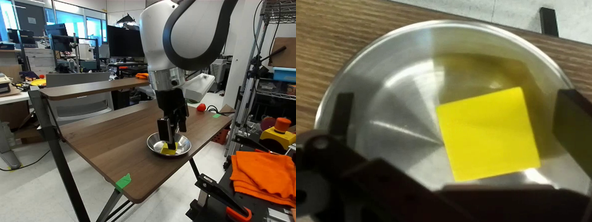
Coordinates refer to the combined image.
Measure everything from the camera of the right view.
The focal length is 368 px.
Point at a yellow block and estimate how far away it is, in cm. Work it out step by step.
Pixel: (488, 135)
Opposite edges: (444, 146), (532, 126)
Span in the image = √((532 − 444)² + (146 − 126)²) = 90 px
True span ≈ 4.1 cm
Depth = focal length × true span / span in the image = 368 × 4.1 / 90 = 16.8 cm
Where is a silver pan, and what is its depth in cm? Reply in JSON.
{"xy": [386, 92], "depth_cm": 20.0}
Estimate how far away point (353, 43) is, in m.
0.207
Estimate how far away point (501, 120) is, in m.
0.172
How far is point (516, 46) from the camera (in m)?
0.176
